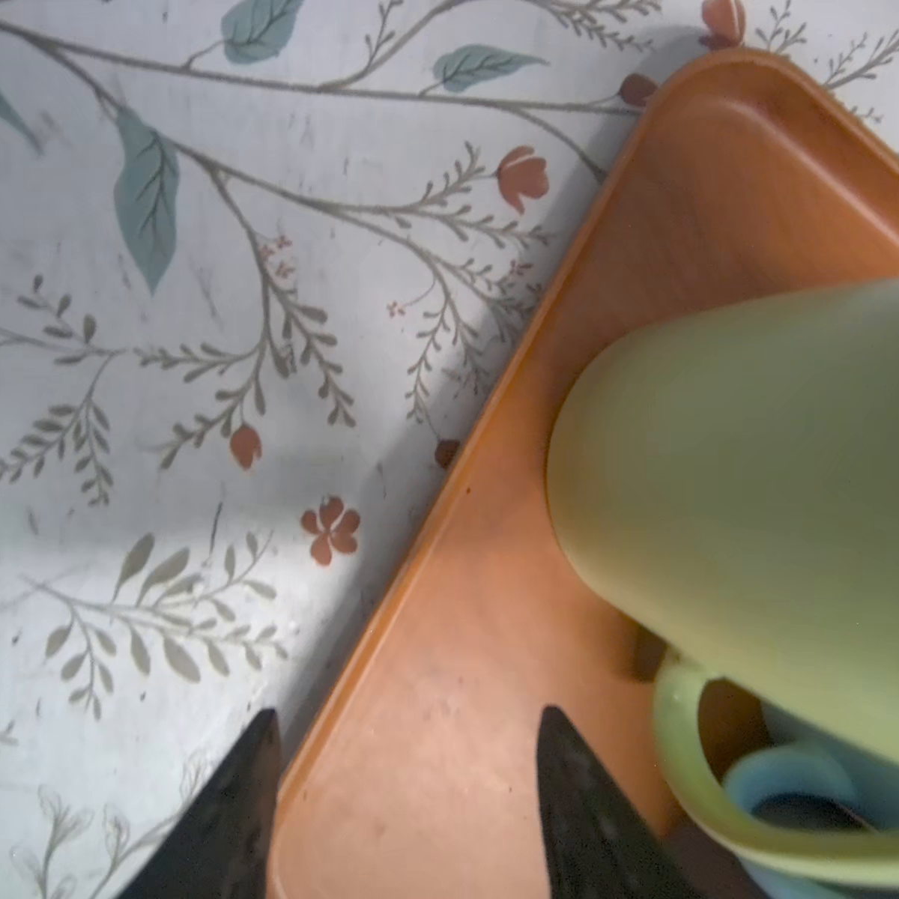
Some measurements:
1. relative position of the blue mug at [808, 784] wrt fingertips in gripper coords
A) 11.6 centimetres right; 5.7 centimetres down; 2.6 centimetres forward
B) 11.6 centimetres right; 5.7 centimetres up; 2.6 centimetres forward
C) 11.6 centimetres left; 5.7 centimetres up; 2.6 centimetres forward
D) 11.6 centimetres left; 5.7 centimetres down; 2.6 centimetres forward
A
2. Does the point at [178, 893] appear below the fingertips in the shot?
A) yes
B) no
A
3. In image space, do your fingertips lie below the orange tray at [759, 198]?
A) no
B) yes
B
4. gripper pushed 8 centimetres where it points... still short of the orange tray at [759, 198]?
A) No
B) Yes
B
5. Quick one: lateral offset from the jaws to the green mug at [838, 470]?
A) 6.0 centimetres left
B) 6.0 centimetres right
B
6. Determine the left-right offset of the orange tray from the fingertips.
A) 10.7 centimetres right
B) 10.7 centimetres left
A
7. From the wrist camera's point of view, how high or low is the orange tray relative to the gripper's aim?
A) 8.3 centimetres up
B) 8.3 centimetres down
A
